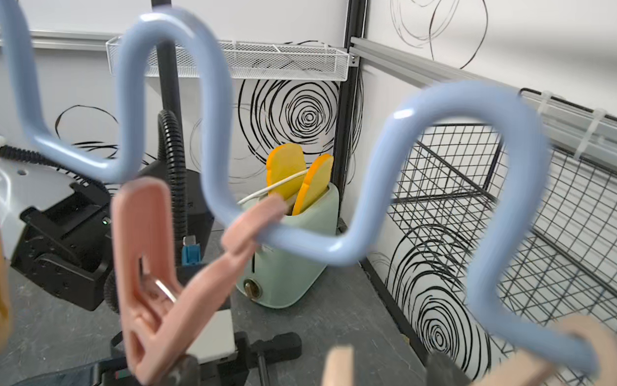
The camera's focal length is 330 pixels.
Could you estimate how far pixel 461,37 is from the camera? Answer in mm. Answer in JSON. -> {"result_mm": 467}
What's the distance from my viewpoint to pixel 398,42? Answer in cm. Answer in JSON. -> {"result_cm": 61.8}
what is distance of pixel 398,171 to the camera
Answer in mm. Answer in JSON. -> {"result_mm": 76}
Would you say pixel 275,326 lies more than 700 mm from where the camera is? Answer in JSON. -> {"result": false}
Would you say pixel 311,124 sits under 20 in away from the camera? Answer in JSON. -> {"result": false}
